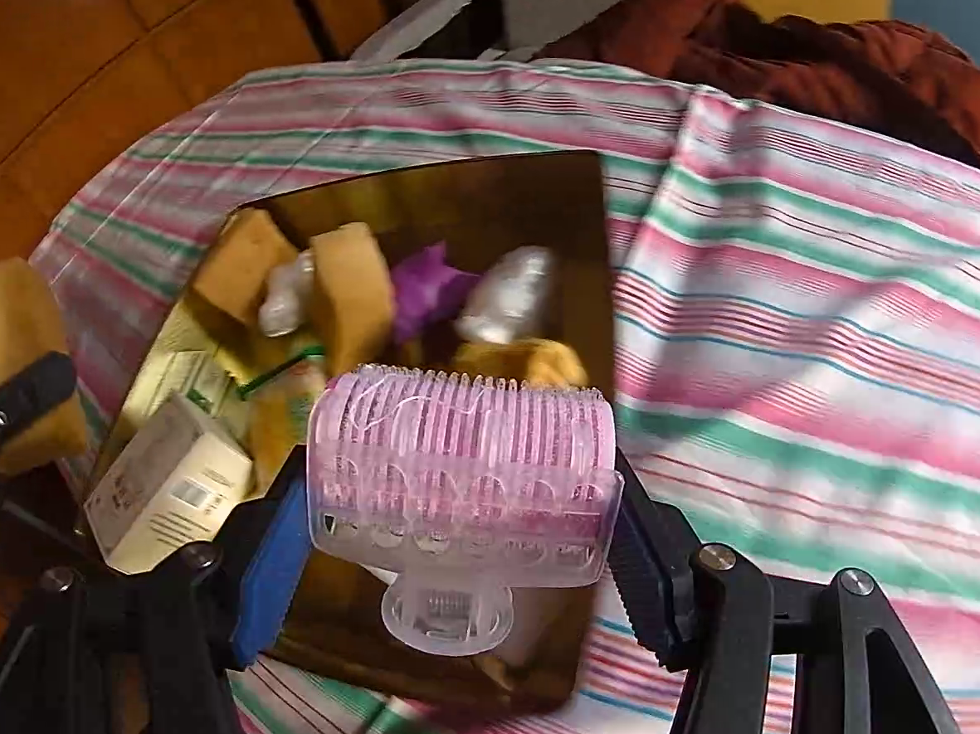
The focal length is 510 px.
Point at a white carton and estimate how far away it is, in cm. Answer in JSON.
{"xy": [176, 487], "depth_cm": 21.7}
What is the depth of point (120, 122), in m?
0.787
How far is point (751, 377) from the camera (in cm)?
22.0
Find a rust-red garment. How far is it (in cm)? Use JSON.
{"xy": [831, 64], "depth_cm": 36.4}
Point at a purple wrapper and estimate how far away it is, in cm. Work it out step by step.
Pixel: (429, 284)
Endpoints: (409, 255), (443, 323)
Size in pixels = sqrt((443 - 409)**2 + (323 - 255)**2) = 76 px
Real size ~ 4.5 cm
Depth = focal length * real size / size in pixels = 510 * 4.5 / 76 = 30.2 cm
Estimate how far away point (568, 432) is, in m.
0.102
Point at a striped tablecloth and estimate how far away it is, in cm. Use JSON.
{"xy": [831, 321], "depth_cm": 22.1}
